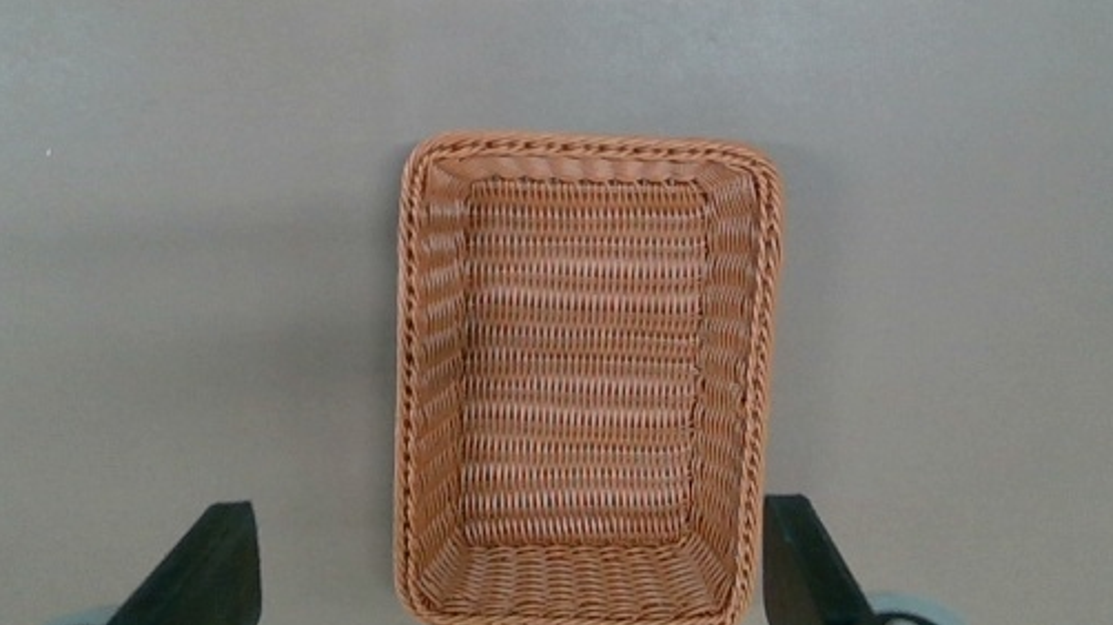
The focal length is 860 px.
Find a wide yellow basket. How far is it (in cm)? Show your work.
Position in the image: (590, 280)
Edges: (400, 378), (766, 392)
Span in pixels = √((766 - 400)² + (392 - 378)²) = 366 px
True span ≈ 24.0 cm
Distance from the camera = focal length · true span / span in pixels = 860 · 24.0 / 366 = 56.4 cm
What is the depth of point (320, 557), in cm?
63.9
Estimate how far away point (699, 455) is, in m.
0.623
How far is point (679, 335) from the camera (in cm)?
61.5
